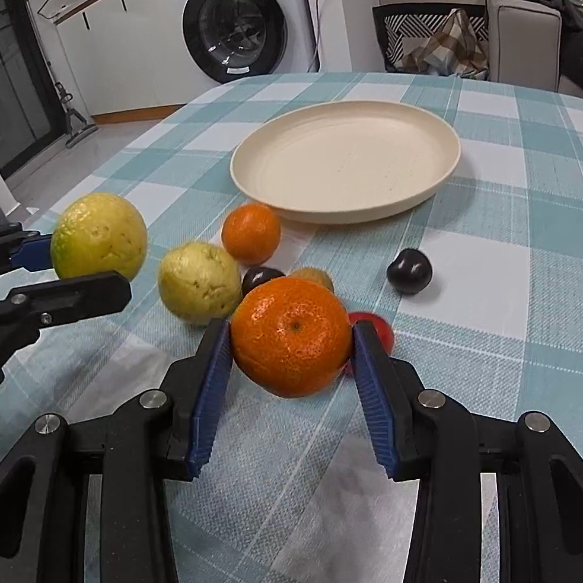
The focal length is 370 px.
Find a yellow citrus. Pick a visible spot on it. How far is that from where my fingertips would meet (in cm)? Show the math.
Where the fingertips would meet: pixel (294, 342), depth ≈ 12.9 cm
Yellow citrus: pixel (200, 283), depth ≈ 18.5 cm
Ahead = object depth − fingertip depth = 18.5 − 12.9 = 5.6 cm
Right of the fingertips ≈ -4.8 cm
Down from the fingertips ≈ -1.5 cm
Straight-line distance = √(ahead² + right² + down²) = √(5.6² + (-4.8)² + (-1.5)²) = 7.5 cm
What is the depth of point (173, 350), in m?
0.20
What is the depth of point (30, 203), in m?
1.56
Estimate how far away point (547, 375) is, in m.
0.14
